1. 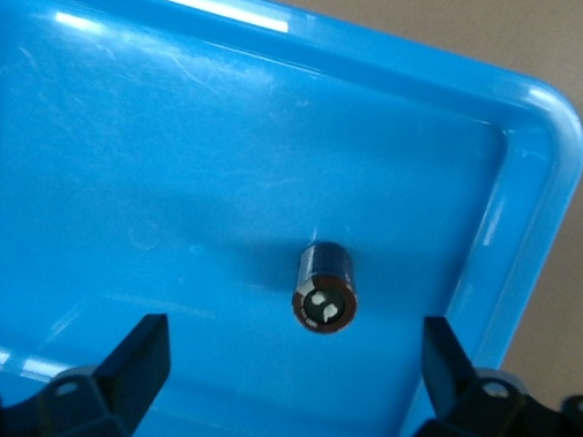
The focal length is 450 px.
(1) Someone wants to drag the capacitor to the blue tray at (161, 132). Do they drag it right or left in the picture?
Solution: left
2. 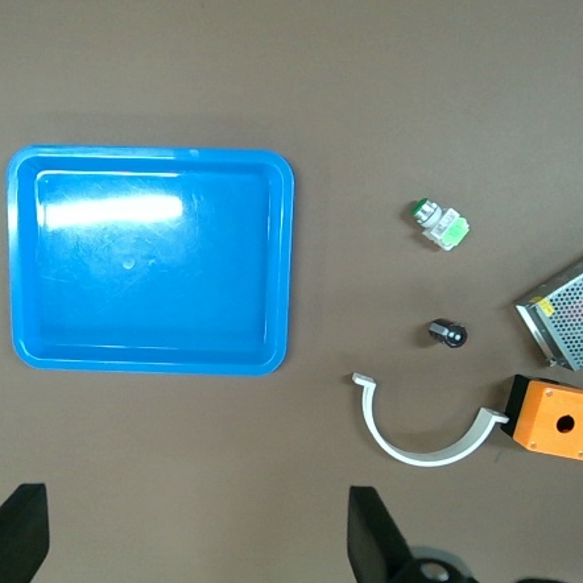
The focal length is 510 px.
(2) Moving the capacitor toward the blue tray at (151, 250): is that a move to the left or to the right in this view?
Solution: left
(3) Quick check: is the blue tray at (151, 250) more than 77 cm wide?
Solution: Nope.
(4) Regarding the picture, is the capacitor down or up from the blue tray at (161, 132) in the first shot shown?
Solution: down
